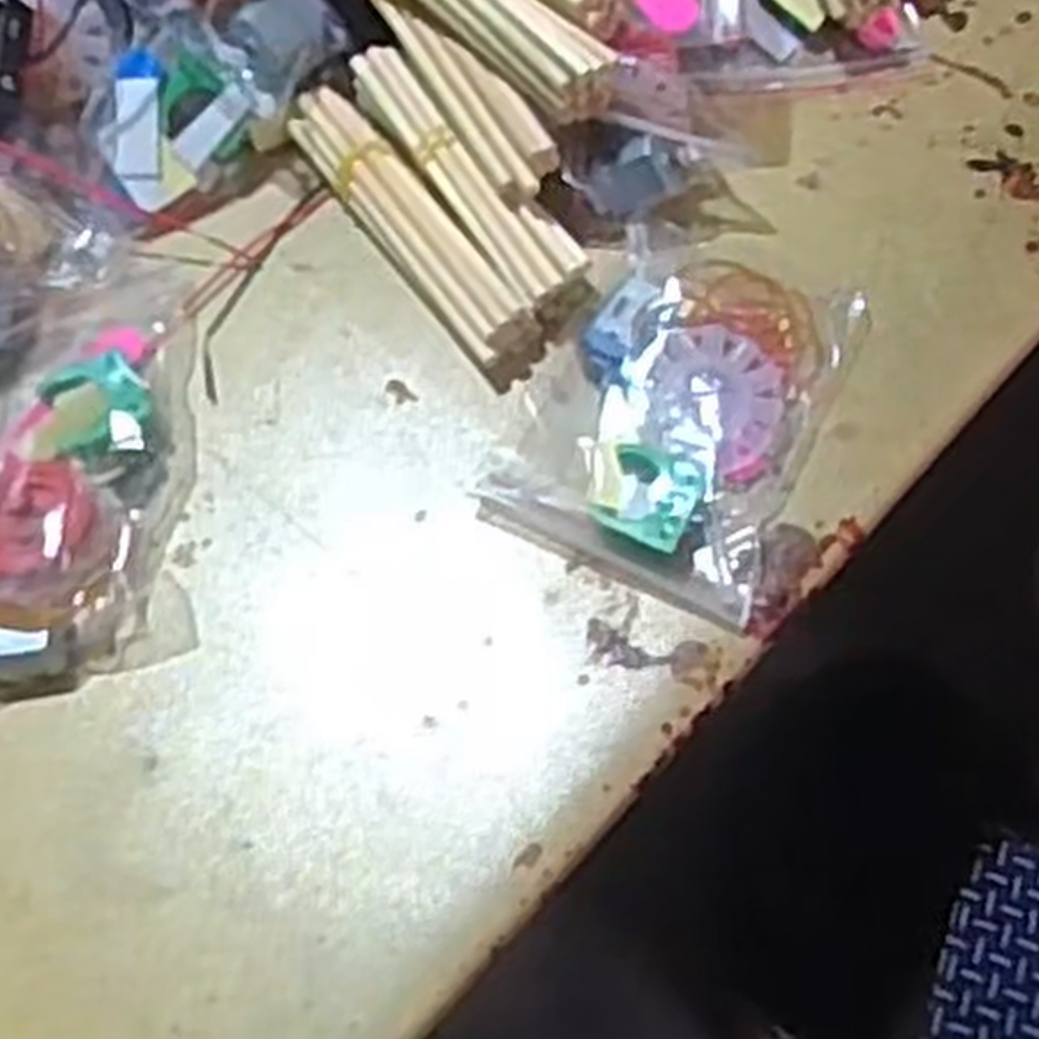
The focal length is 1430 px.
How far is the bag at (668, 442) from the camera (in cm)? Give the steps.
Edges: (759, 269), (619, 581)
Real size ≈ 9.3 cm
Size in the image = √((759 - 619)² + (581 - 269)²) = 342 px
Distance from the camera = focal length · real size / size in the image = 1430 · 9.3 / 342 = 38.9 cm
